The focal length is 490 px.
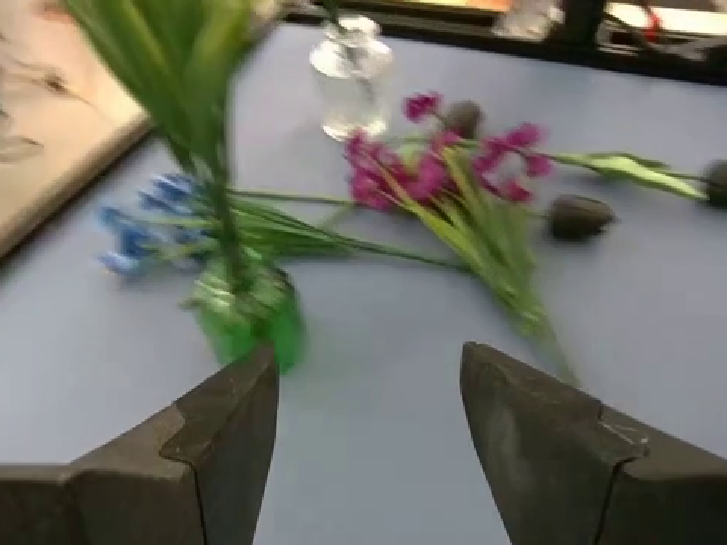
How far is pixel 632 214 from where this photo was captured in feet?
1.34

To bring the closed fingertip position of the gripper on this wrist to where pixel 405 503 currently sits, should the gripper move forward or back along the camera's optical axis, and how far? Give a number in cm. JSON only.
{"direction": "forward", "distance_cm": 15.9}

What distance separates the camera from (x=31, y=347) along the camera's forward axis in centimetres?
33.7

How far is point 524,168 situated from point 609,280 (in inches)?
4.44

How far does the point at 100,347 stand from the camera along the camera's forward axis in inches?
13.22

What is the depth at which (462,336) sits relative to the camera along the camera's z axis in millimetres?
337

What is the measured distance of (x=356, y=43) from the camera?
43.4cm

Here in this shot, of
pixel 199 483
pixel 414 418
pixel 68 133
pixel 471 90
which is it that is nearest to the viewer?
pixel 199 483

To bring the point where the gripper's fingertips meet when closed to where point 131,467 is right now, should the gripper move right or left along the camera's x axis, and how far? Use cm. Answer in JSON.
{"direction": "left", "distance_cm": 2.9}

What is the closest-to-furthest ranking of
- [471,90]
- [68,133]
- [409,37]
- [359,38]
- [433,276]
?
[433,276] < [359,38] < [471,90] < [409,37] < [68,133]

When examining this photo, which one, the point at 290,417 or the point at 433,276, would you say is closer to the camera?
the point at 290,417

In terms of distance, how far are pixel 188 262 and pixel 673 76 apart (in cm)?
52.5

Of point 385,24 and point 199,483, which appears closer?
point 199,483

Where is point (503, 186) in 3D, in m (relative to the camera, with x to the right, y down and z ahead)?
(0.108, -0.067, 0.391)

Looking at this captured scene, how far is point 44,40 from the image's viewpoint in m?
2.55

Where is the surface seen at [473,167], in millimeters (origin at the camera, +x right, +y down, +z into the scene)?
(84, -82, 390)

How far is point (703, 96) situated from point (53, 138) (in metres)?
2.24

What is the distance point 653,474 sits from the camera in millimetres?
57

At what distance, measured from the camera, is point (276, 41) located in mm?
621

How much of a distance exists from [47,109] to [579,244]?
8.067 feet

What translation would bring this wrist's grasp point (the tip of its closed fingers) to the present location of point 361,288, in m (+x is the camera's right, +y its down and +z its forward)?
(-0.004, -0.008, 0.256)

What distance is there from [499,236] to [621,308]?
0.10 meters

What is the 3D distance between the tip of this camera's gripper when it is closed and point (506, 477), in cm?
3.6

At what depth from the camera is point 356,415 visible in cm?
30.2

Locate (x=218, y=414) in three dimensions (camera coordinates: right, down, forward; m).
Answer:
(-0.021, 0.021, 0.070)

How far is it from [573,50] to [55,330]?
1.896ft

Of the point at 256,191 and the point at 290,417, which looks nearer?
the point at 290,417
